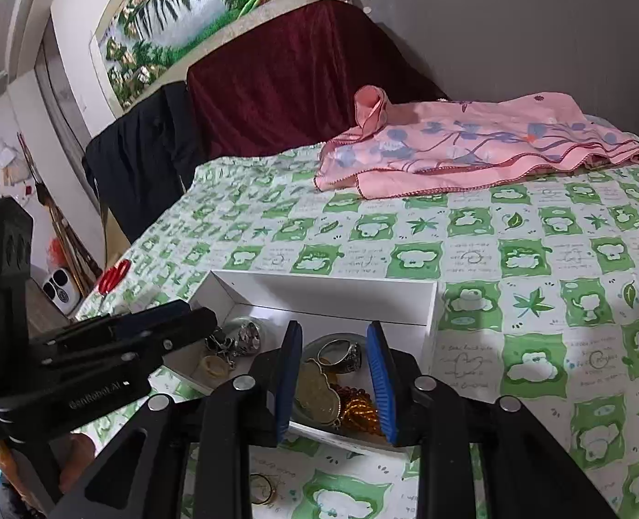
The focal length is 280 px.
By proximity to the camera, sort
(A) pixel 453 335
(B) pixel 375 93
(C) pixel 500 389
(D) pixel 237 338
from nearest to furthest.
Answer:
(C) pixel 500 389 → (A) pixel 453 335 → (D) pixel 237 338 → (B) pixel 375 93

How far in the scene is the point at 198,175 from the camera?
2.206 ft

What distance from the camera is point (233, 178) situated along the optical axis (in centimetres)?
55.3

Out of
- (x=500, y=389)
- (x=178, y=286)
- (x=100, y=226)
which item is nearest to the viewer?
(x=500, y=389)

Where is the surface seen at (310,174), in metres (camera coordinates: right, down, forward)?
(-0.013, -0.126, 0.412)

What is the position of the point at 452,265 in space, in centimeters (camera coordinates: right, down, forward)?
(10.5, 0.5, 20.7)

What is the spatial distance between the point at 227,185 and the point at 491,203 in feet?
1.574

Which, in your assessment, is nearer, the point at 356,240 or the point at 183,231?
the point at 356,240

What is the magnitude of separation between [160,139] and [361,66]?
651 millimetres

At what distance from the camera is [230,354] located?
8.07 inches

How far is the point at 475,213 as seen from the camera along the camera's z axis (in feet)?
0.787

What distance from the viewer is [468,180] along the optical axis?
273 millimetres

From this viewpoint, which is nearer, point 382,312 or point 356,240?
point 382,312

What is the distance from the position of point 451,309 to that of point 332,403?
0.340 feet

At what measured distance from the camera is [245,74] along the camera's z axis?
48.7 cm

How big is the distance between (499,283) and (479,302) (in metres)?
0.024

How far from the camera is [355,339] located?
0.177 metres

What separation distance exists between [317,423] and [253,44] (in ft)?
1.996

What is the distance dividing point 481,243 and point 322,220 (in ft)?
0.568

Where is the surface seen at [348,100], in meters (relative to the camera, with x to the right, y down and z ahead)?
(0.049, -0.279, 0.441)

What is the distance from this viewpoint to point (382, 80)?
0.474 metres

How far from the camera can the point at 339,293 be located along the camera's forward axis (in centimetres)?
18.5

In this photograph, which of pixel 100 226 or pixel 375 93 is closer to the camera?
pixel 375 93
